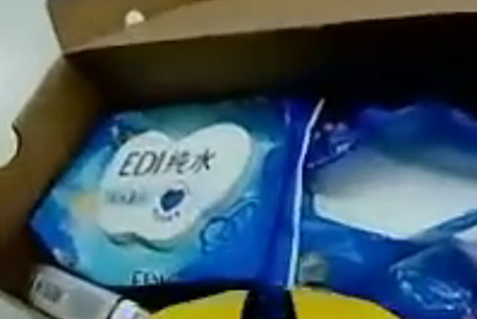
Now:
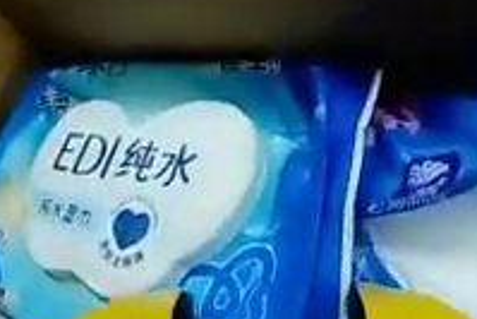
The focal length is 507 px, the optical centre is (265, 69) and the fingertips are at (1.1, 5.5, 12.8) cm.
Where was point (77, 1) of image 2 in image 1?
[135, 64]
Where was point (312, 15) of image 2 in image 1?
[288, 64]
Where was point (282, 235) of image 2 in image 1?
[264, 193]
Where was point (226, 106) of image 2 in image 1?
[233, 126]
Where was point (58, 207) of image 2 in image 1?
[123, 196]
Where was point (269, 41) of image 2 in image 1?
[261, 82]
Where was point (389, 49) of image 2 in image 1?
[335, 79]
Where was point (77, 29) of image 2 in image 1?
[135, 84]
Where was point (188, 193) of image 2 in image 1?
[208, 175]
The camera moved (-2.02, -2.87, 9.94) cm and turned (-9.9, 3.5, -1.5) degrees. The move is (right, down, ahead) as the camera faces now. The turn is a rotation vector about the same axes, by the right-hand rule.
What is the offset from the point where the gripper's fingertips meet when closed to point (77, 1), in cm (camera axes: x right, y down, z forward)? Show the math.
Match in image 1: (135, 64)
Lens distortion: too large to triangulate
Depth by eye ~ 17.8 cm
Right of the camera ~ -7.0 cm
Down from the camera ~ -2.6 cm
Offset = (right, down, depth) - fingertips = (-7.0, -2.6, 17.8) - (1.1, 5.5, 12.8) = (-8.1, -8.1, 5.0) cm
Between the fingers? no
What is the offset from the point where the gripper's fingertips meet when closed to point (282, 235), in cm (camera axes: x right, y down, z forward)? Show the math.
Match in image 1: (264, 193)
Lens distortion: small
With the camera's turn undone = (264, 193) rotated by (9.9, -3.5, 1.5) degrees = (231, 103)
Parallax in y = 103 - 235 = -132 px
Pixels from centre = 103 - 69 = 34 px
Depth = (focal length * move down - pixels from centre * move ahead) / parallax = (507 * (-2.87) - 34 * 9.94) / (-132) = (-1455.09 - 337.96) / (-132) = -1793.05 / (-132) = 13.6 cm
Right of the camera ~ 0.5 cm
Down from the camera ~ 4.6 cm
Offset = (right, down, depth) - fingertips = (0.5, 4.6, 13.6) - (1.1, 5.5, 12.8) = (-0.6, -0.9, 0.8) cm
Between the fingers? maybe
